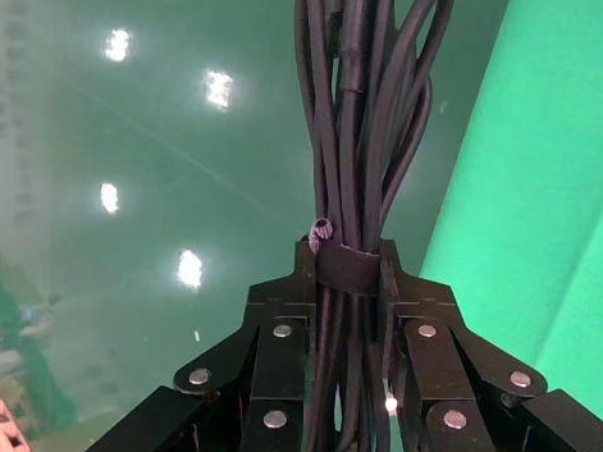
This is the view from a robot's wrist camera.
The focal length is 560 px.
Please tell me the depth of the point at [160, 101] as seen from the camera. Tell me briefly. The estimated depth of the point at [160, 101] from the camera is 72.7cm.
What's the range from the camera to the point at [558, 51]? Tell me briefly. The range from the camera to the point at [558, 51] is 36.7cm.
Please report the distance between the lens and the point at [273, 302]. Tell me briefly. Seen from the camera, the point at [273, 302] lies at a depth of 13.3cm.
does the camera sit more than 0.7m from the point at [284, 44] No
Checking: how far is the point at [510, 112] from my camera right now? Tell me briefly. The distance from the camera to the point at [510, 112] is 39.8cm.
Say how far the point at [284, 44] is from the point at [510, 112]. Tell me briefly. The Euclidean distance from the point at [284, 44] to the point at [510, 112] measures 24.0cm.
